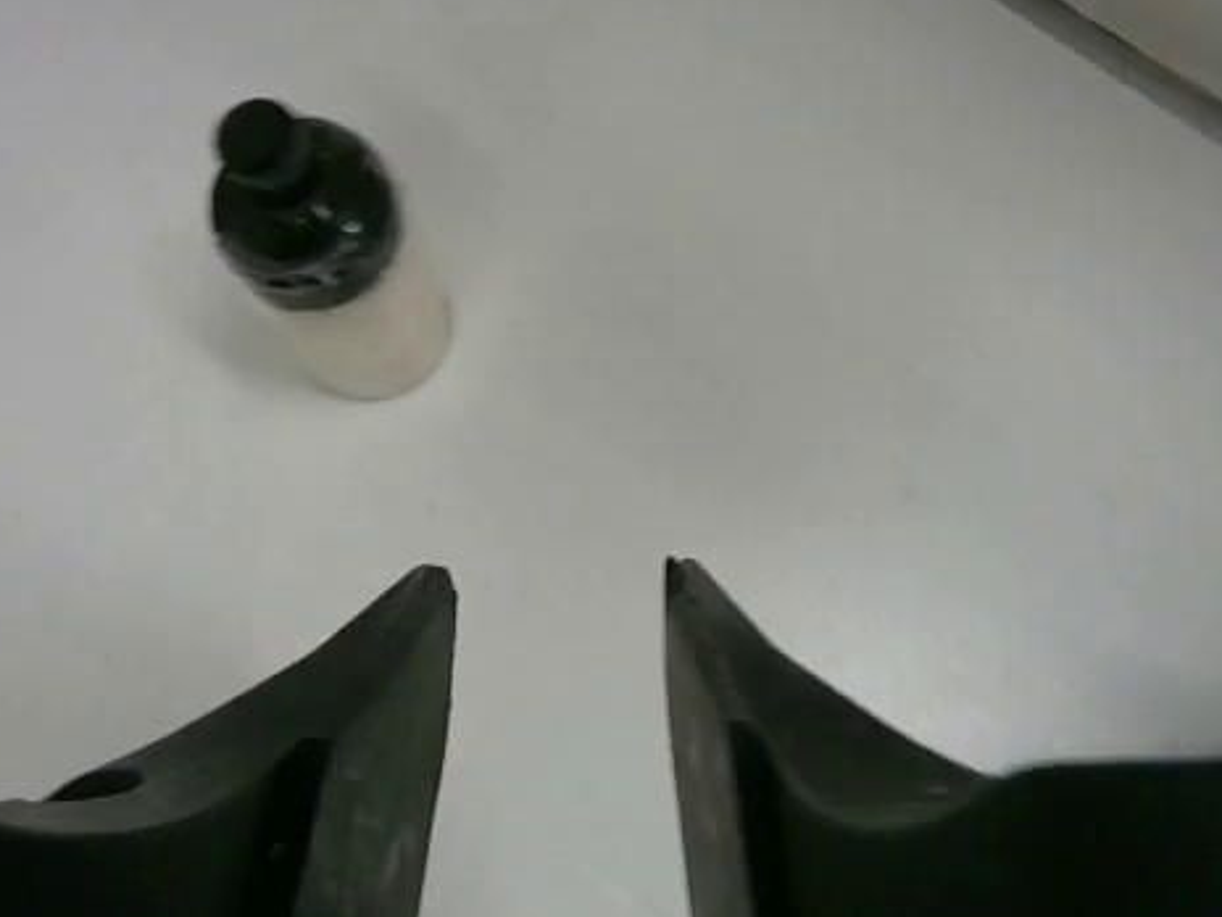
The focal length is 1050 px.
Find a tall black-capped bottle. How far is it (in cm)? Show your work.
Pixel: (306, 212)
Edge pixels: (251, 283), (398, 210)
Apparent size = √((398 − 251)² + (283 − 210)²) = 164 px
Real size ≈ 5.0 cm
Depth = focal length × real size ÷ apparent size = 1050 × 5.0 ÷ 164 = 32.0 cm
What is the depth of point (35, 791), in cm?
37.7
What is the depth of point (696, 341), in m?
0.420
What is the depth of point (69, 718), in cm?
38.4
